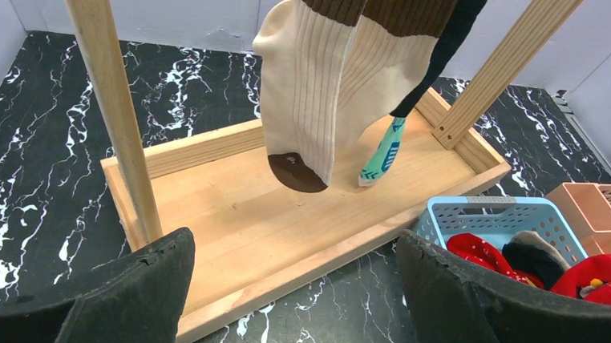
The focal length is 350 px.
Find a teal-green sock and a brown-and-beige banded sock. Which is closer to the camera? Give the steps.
Teal-green sock: pixel (380, 162), depth ≈ 49.3 cm
Brown-and-beige banded sock: pixel (300, 44), depth ≈ 23.7 cm
Comparison: 23.7 < 49.3
Closer to the camera: brown-and-beige banded sock
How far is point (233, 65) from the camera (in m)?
0.65
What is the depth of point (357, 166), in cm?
56.2
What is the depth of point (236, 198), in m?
0.48
